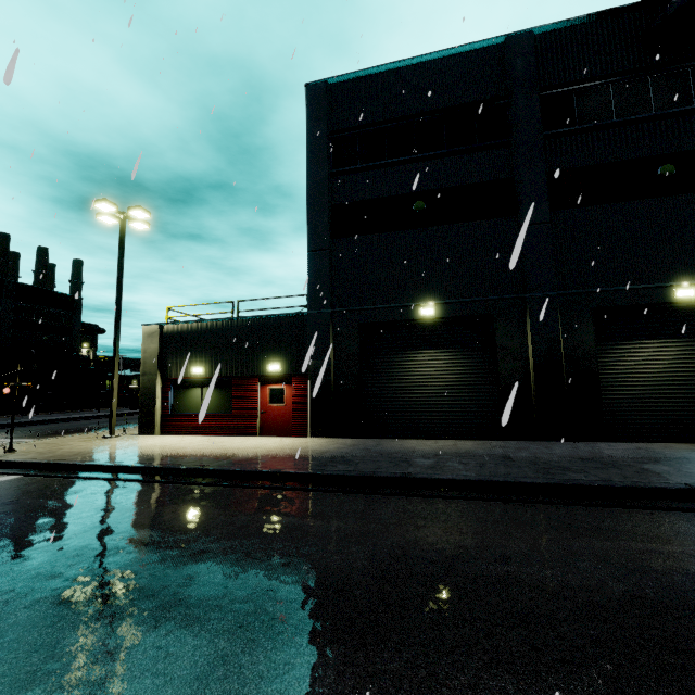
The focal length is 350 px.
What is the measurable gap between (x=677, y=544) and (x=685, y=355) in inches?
374

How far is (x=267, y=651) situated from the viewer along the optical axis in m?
2.90

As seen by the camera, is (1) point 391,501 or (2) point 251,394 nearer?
(1) point 391,501

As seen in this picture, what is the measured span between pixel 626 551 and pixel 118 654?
18.7ft

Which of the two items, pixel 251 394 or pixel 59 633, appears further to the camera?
pixel 251 394

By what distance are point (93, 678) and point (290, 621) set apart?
1530 millimetres

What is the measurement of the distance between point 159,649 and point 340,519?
125 inches

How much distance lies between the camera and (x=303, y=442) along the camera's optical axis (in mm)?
12211

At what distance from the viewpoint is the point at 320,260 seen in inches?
551

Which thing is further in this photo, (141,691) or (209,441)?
(209,441)

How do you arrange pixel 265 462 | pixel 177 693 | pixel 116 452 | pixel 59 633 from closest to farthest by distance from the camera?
pixel 177 693 < pixel 59 633 < pixel 265 462 < pixel 116 452

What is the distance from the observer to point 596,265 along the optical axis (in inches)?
462

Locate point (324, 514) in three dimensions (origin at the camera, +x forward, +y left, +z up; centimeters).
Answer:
(600, 40, -288)

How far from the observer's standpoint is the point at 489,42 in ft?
43.7

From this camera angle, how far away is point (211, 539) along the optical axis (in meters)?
5.10

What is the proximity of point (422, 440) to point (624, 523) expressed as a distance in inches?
276

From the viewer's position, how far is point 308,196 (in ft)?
47.3

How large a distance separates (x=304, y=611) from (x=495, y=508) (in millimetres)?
4042

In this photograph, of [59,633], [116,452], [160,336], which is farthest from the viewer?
[160,336]

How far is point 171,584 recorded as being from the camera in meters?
3.92

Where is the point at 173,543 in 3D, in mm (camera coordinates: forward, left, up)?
(4980, 2498, -2809)

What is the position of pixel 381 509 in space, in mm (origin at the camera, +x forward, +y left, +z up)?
(6152, -606, -2874)

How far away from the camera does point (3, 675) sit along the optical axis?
2705 mm
